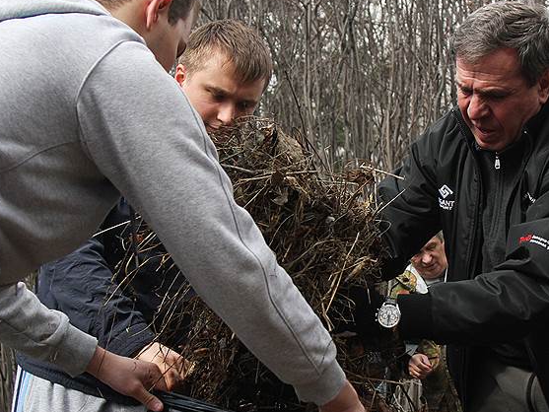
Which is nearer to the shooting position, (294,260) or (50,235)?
(50,235)

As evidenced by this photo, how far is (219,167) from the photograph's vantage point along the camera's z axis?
5.40ft

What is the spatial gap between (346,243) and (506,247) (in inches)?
24.7

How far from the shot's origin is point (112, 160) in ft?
5.13

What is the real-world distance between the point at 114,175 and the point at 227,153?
712mm

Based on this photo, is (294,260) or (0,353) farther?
(0,353)

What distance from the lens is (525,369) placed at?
284 centimetres

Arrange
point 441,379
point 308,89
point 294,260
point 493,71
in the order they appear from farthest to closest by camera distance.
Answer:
point 308,89, point 441,379, point 493,71, point 294,260

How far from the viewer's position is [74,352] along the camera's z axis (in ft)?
7.61

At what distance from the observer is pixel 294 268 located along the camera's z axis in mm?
2239

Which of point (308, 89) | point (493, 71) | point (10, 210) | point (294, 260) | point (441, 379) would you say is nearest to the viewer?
point (10, 210)

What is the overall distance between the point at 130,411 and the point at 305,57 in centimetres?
340

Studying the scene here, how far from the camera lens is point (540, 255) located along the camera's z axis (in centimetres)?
244

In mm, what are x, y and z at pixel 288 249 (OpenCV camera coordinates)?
(32, 102, 2216)

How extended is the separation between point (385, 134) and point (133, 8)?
3622mm

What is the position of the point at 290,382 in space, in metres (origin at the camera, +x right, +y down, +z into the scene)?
(0.03, 0.34, 1.82)

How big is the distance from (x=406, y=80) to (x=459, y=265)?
2.80 metres

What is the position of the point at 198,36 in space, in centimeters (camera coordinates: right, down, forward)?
(-23, -52, 293)

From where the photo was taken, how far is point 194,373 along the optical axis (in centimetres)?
237

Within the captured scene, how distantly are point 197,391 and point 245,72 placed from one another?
95 cm

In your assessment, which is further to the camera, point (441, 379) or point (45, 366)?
point (441, 379)

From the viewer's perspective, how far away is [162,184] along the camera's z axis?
156cm

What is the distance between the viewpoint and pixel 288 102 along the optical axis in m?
5.57
